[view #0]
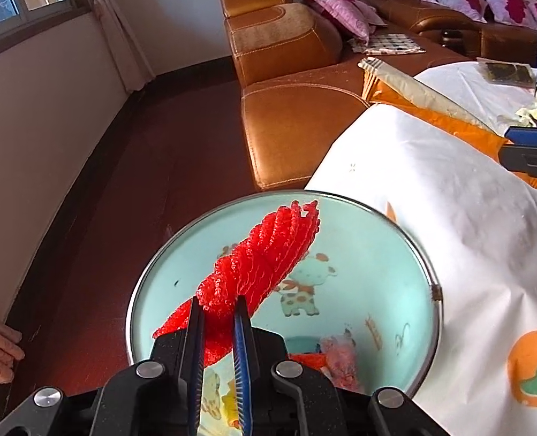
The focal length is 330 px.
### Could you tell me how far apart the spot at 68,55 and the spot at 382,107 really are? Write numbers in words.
One hundred eighty-two centimetres.

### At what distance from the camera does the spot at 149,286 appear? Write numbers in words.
Twenty-five centimetres.

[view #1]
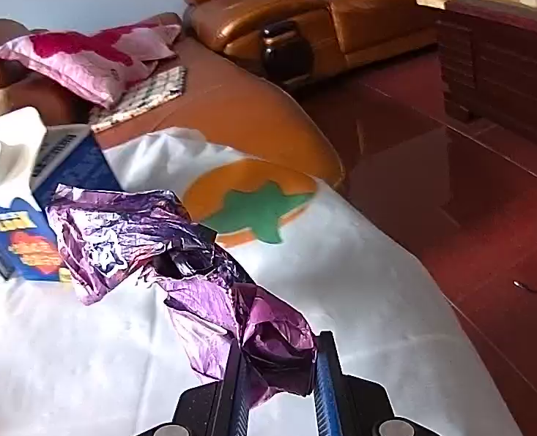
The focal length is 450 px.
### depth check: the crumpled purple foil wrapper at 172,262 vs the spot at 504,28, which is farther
The spot at 504,28.

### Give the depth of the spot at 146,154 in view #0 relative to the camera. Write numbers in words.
One hundred seventy-five centimetres.

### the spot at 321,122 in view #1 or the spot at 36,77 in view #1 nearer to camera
The spot at 36,77 in view #1.

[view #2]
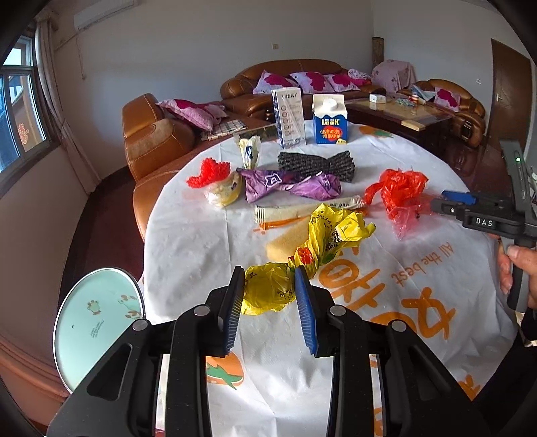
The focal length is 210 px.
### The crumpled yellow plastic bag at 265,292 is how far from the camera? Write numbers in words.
Twelve centimetres.

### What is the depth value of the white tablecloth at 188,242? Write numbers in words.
Twenty-five centimetres.

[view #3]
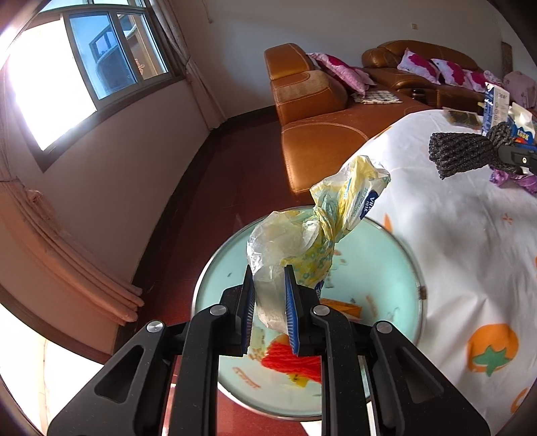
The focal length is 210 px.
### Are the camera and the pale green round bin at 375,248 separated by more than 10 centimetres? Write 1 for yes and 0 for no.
1

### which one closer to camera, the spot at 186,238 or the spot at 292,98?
The spot at 292,98.

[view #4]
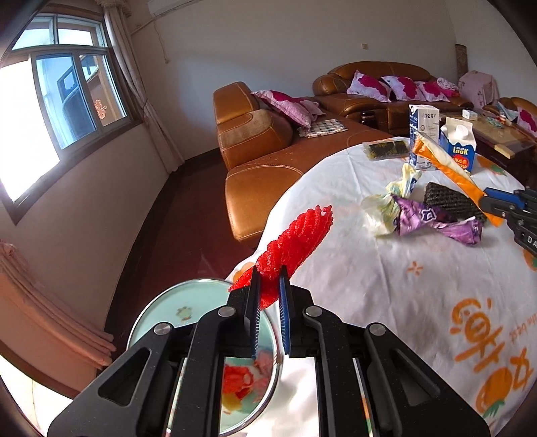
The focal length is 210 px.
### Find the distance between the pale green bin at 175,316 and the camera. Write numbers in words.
Twenty-nine centimetres.

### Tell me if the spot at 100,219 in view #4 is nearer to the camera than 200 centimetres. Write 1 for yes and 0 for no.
1

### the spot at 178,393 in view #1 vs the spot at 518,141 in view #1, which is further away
The spot at 518,141 in view #1.

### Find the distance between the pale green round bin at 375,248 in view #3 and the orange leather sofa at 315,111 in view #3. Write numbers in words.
One hundred two centimetres.

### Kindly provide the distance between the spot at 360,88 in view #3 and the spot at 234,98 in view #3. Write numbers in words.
One hundred sixty-four centimetres.

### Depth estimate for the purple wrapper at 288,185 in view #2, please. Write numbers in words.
Twenty-nine centimetres.

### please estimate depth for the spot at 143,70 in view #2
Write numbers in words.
One hundred sixty-one centimetres.

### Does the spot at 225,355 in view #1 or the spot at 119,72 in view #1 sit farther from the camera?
The spot at 119,72 in view #1.

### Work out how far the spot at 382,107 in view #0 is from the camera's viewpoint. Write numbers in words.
Forty centimetres.

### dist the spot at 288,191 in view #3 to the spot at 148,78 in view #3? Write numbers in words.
One hundred fifty-seven centimetres.

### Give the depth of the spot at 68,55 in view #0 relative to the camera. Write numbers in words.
One hundred forty-six centimetres.

